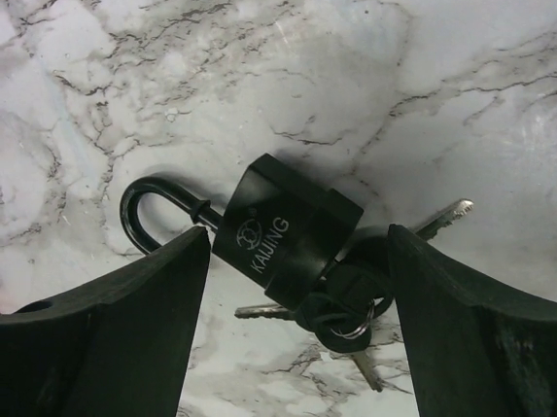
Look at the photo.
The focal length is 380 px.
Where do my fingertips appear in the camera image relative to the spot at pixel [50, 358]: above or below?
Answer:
above
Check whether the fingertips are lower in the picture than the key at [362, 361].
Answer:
no
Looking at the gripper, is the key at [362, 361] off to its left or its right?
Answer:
right
